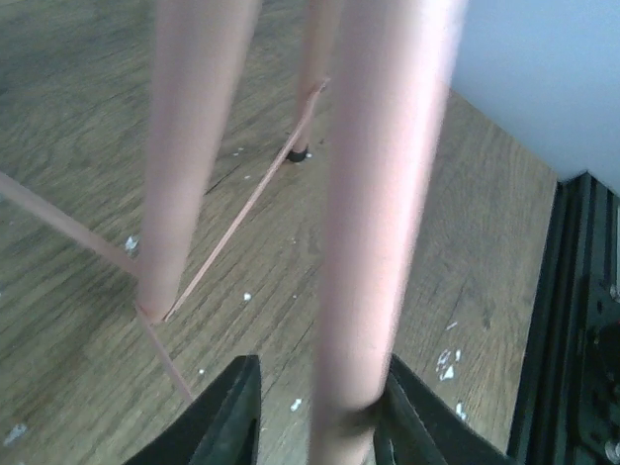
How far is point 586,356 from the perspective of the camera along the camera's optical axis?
1.164ft

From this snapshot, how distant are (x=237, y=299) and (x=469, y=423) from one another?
19.6cm

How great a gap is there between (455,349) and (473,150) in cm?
26.8

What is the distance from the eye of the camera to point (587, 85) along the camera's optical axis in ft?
1.637

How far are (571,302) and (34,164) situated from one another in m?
0.495

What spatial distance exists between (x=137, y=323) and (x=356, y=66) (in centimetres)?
22.5

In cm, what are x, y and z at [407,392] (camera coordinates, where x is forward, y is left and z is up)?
(7.0, -1.8, -2.9)

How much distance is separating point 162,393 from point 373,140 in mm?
216

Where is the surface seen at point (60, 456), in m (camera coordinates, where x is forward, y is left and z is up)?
(0.192, 0.125, -0.112)

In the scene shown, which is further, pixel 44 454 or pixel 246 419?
pixel 44 454

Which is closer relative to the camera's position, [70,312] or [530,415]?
[70,312]

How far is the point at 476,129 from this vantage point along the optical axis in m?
0.507

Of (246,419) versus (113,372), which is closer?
(246,419)

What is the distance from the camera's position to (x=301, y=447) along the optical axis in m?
0.235

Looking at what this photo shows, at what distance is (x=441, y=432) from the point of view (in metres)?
0.057

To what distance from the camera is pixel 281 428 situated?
0.236 metres

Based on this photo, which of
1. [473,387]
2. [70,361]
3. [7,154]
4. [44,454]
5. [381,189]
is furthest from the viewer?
[473,387]

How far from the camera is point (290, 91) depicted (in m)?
0.401

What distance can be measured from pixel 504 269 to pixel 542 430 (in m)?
0.148

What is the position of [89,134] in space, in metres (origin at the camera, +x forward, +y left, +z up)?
(0.290, 0.165, 0.074)

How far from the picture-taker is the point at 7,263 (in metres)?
0.226

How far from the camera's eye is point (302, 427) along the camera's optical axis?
241mm

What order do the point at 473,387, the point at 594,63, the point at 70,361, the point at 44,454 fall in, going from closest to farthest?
the point at 44,454, the point at 70,361, the point at 473,387, the point at 594,63
